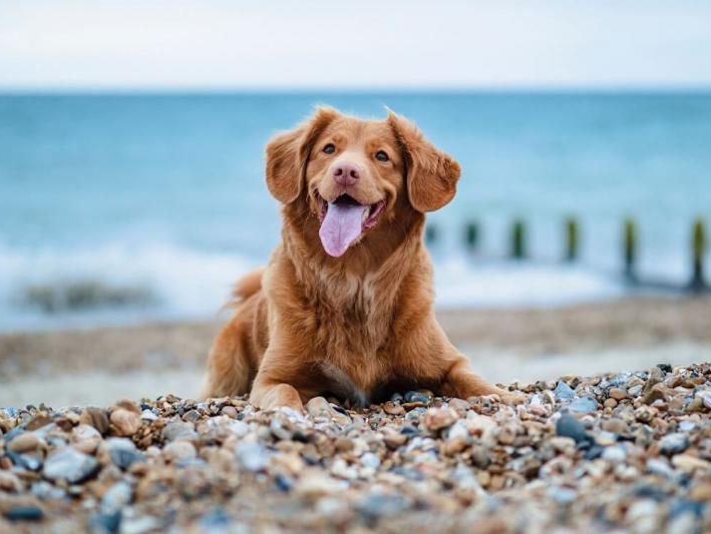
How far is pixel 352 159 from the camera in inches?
185

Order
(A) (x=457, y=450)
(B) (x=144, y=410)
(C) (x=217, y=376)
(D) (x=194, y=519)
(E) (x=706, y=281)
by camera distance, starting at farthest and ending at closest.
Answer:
(E) (x=706, y=281), (C) (x=217, y=376), (B) (x=144, y=410), (A) (x=457, y=450), (D) (x=194, y=519)

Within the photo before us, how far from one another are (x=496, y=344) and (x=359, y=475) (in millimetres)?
8497

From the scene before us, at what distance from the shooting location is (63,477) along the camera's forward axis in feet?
10.6

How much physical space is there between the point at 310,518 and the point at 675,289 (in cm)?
1477

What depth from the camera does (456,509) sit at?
2.80m

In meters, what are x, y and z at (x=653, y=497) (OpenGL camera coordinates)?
(0.97, -0.75, -2.75)

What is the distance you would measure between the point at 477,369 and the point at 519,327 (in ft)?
8.23

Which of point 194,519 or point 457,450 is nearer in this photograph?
point 194,519

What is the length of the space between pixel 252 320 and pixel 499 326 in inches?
282

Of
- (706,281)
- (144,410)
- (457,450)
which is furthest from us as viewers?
(706,281)

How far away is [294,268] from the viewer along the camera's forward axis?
512cm

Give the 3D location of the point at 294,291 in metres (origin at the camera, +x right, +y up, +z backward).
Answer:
(-0.36, -0.15, -5.08)

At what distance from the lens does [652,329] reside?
474 inches

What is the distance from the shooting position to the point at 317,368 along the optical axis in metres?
5.00

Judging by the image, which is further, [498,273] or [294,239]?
[498,273]

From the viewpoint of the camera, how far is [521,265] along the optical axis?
18830 millimetres

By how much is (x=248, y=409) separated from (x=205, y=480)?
1.62 meters

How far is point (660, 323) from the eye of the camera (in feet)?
40.6

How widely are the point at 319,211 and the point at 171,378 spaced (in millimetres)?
6117

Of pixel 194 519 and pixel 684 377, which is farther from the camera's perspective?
pixel 684 377

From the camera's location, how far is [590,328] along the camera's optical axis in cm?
1221

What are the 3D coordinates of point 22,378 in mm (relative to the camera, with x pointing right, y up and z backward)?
(-4018, -1347, -10209)
